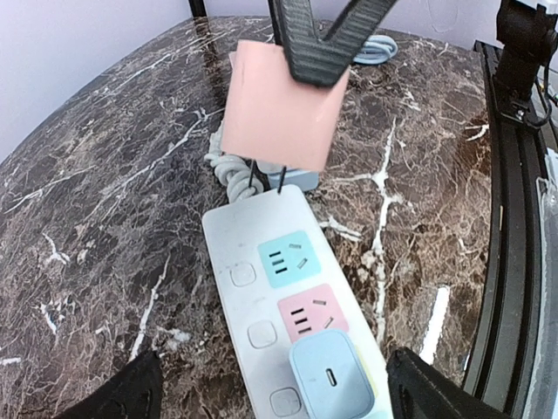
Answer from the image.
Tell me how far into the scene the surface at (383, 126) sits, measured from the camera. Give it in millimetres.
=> about 304 millimetres
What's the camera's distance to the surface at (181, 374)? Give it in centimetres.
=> about 17.8 centimetres
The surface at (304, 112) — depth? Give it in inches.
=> about 3.9 inches
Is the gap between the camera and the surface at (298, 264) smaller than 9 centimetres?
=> no
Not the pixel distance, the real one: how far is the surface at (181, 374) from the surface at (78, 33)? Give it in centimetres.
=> about 65.6 centimetres
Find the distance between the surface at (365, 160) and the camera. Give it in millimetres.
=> about 276 millimetres
